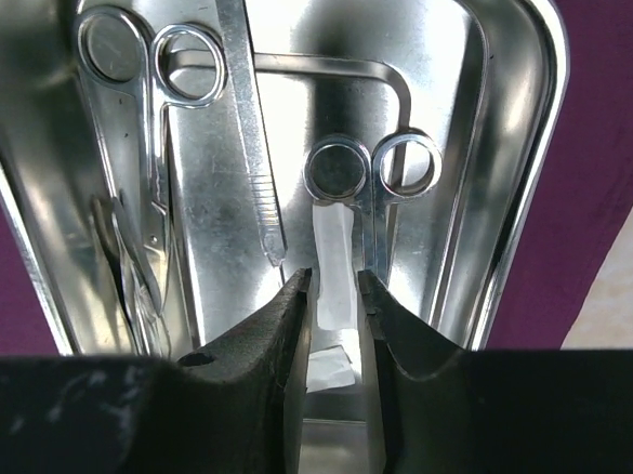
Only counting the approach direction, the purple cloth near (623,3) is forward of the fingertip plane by 0.060 m.
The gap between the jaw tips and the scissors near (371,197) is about 0.039 m.
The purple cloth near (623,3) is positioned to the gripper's right.
